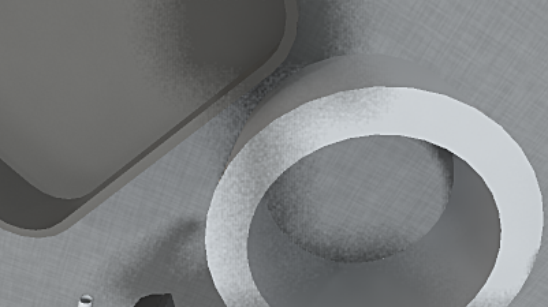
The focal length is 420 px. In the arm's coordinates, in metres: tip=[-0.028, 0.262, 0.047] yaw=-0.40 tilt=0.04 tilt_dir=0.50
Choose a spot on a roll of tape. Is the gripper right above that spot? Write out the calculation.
Roll of tape: pixel (398, 287)
Going straight down, the gripper lands at: (351, 183)
Error right in the picture ≈ 0.017 m
Error up in the picture ≈ -0.036 m
Picture right, in the arm's axes = (cos(yaw), sin(yaw)) = (cos(-0.40), sin(-0.40)) = (0.921, -0.389)
Picture up, in the arm's axes = (-sin(yaw), cos(yaw)) = (0.389, 0.921)
Move = error right × picture right + error up × picture up = 0.017 × (0.921, -0.389) + (-0.036) × (0.389, 0.921) = (0.002, -0.040) m
Target = tip + move = (-0.028, 0.262) + (0.002, -0.040) = (-0.026, 0.222) m
Length of the move = √(0.002² + (-0.040)²) = 0.040 m
Lined up (within 0.02 m)? 0.040 ≥ 0.02, so no
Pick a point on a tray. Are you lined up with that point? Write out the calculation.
Tray: pixel (47, 15)
Going straight down, the gripper lands at: (351, 183)
Error right in the picture ≈ -0.096 m
Error up in the picture ≈ 0.065 m
Picture right, in the arm's axes = (cos(yaw), sin(yaw)) = (cos(-0.40), sin(-0.40)) = (0.921, -0.389)
Picture up, in the arm's axes = (-sin(yaw), cos(yaw)) = (0.389, 0.921)
Move = error right × picture right + error up × picture up = -0.096 × (0.921, -0.389) + 0.065 × (0.389, 0.921) = (-0.063, 0.097) m
Target = tip + move = (-0.028, 0.262) + (-0.063, 0.097) = (-0.091, 0.359) m
Length of the move = √((-0.063)² + 0.097²) = 0.116 m
Lined up (within 0.02 m)? 0.116 ≥ 0.02, so no
